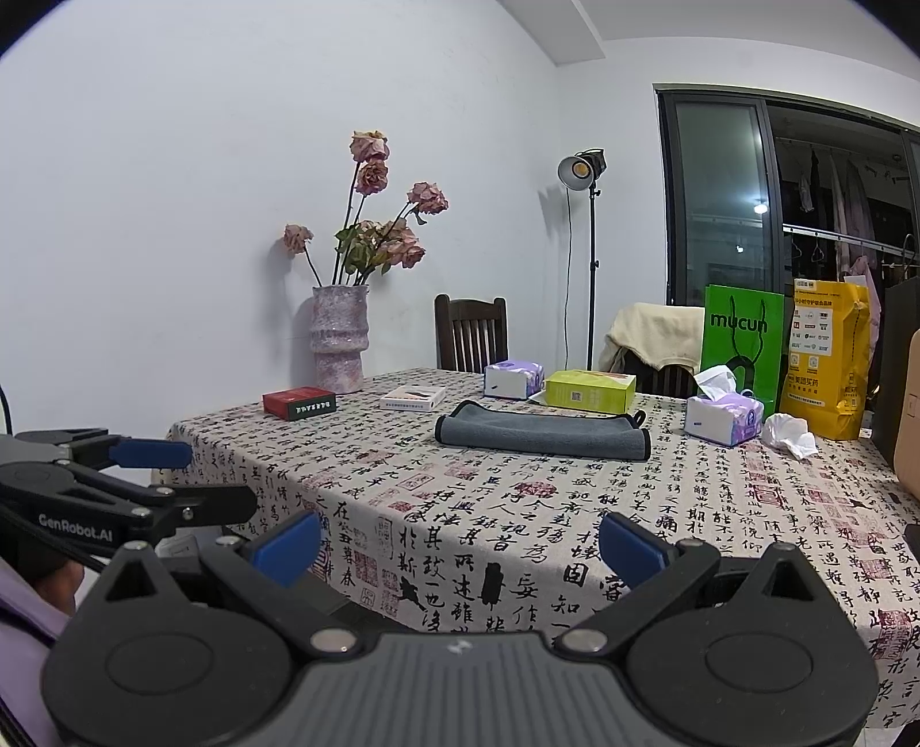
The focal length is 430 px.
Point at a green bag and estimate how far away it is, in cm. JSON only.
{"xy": [742, 330], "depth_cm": 72.4}
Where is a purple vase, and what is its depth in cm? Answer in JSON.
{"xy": [340, 307], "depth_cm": 88.5}
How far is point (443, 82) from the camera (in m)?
1.207
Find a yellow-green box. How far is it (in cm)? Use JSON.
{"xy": [579, 390], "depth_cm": 81.5}
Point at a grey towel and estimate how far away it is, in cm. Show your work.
Position in the image: (618, 436)
Opposite edges: (436, 423), (649, 436)
Apparent span = √((649 − 436)² + (436 − 423)²) = 213 px
True span ≈ 29.5 cm
Depth = focal length × true span ÷ apparent span = 430 × 29.5 ÷ 213 = 59.6 cm
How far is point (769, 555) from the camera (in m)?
0.071
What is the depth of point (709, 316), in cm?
76.8
